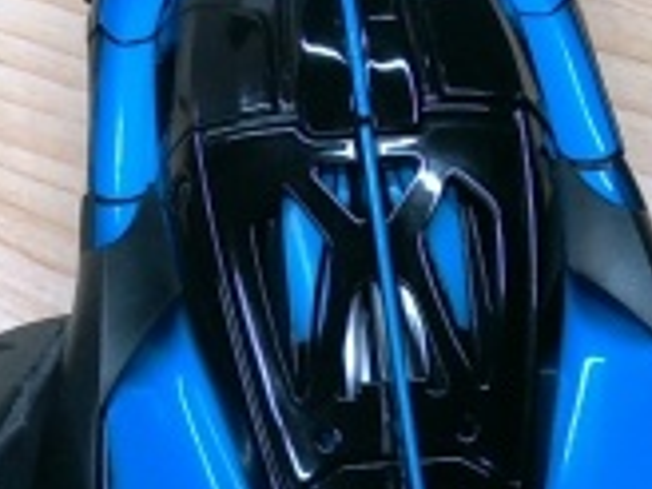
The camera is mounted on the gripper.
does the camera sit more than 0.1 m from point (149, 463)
No.
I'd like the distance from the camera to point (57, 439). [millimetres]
Approximately 75 mm.
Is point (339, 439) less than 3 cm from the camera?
No.
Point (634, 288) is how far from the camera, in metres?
Approximately 0.079 m.
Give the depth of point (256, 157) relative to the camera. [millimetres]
Approximately 80 mm.
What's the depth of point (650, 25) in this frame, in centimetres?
Approximately 15.0 cm.
